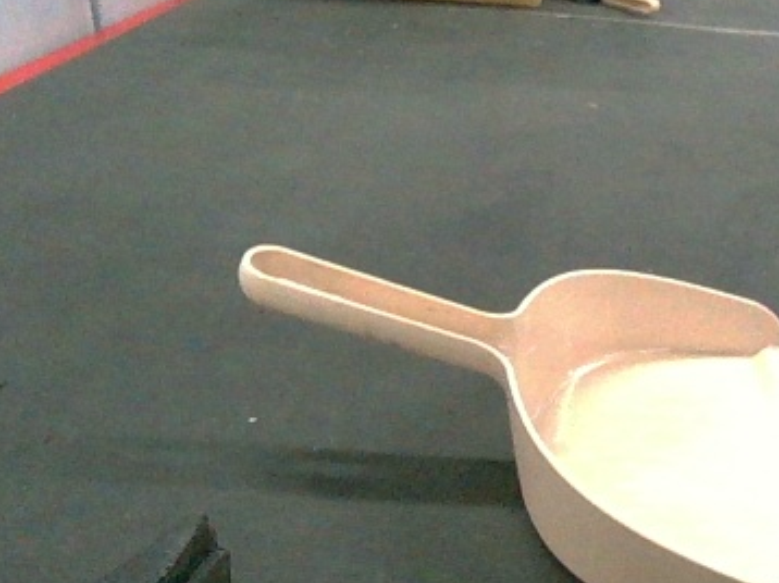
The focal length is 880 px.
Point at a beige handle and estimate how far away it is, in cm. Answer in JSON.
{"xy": [290, 281], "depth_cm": 37.8}
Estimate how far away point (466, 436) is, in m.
0.445
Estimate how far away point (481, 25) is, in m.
1.322
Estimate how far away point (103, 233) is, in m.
0.628
